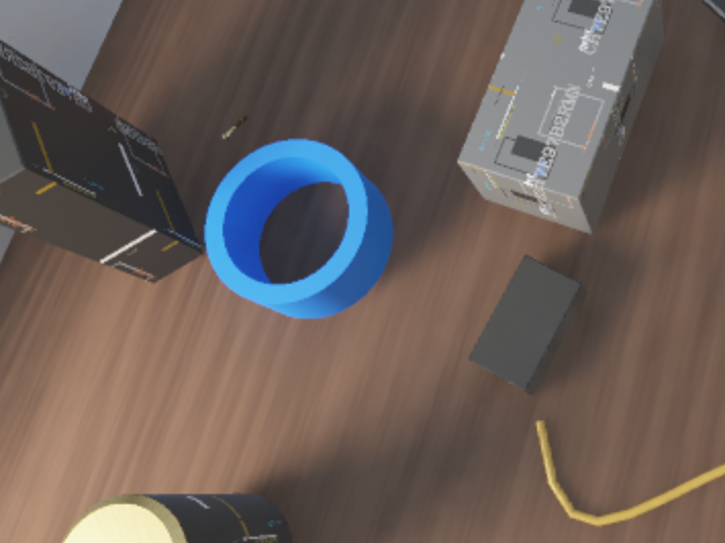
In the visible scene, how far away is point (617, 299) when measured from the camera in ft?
1.722

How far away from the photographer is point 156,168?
0.623 meters

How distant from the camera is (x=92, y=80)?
68.0 cm

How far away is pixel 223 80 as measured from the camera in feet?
2.119

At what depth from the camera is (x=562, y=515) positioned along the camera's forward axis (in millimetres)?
511

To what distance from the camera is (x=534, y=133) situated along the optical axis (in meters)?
0.488
